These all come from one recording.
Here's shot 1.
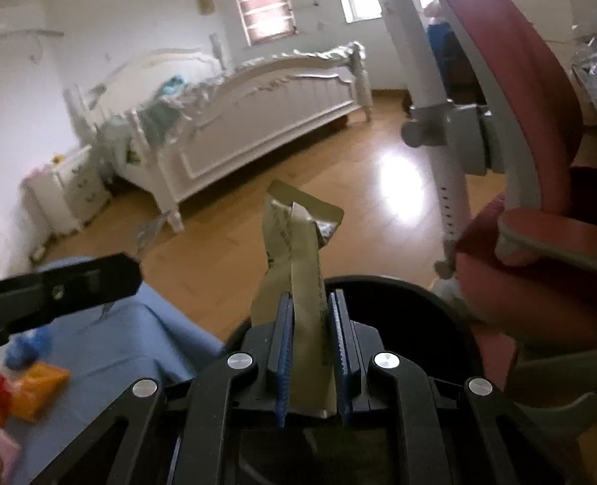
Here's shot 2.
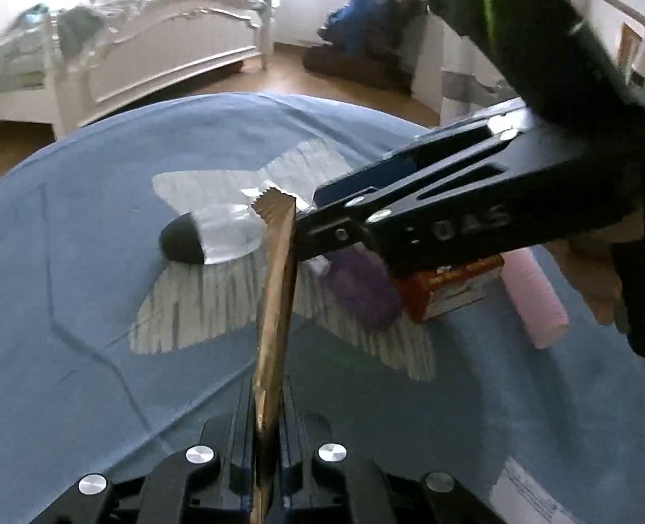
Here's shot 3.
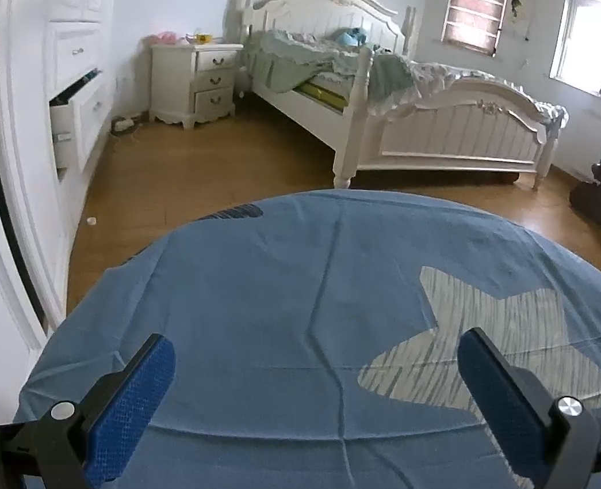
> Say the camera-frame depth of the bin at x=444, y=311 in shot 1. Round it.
0.3 meters
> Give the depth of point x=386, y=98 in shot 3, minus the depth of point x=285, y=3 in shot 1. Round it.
-1.7 meters
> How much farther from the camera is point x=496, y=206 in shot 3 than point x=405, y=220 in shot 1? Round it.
0.7 meters
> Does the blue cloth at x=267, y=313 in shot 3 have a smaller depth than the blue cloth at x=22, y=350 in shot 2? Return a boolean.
false
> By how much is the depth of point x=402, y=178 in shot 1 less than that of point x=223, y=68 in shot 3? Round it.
0.8 meters
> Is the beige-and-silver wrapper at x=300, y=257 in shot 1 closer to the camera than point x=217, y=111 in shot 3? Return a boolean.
true
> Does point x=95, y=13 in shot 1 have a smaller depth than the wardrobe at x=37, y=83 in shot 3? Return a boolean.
false
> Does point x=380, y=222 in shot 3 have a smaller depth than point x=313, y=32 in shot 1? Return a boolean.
true
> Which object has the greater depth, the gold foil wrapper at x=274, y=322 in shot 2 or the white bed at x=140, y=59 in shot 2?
the white bed
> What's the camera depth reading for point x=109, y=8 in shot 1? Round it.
2.2 meters
